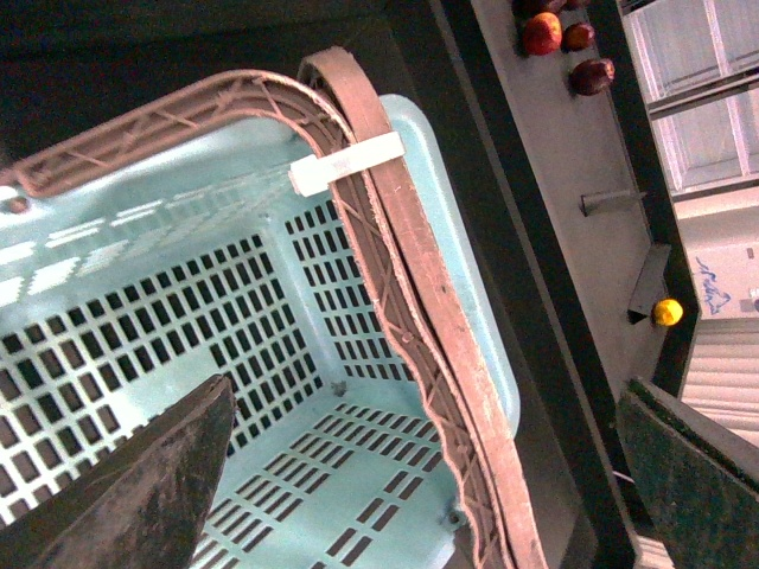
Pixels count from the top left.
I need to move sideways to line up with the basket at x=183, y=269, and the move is seventeen centimetres to the left.
